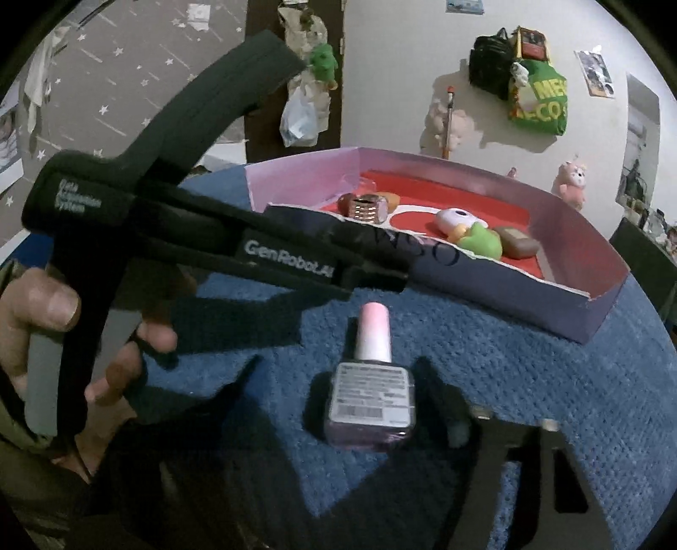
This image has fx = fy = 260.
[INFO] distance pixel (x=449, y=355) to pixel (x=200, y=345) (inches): 5.5
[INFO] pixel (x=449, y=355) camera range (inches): 5.1
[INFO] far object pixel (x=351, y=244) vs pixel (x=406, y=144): pixel (x=406, y=144)
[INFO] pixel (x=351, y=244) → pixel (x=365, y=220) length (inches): 2.4
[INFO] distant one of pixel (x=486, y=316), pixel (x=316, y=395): pixel (x=486, y=316)
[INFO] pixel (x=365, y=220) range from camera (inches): 9.1
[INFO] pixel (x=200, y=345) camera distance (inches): 5.2
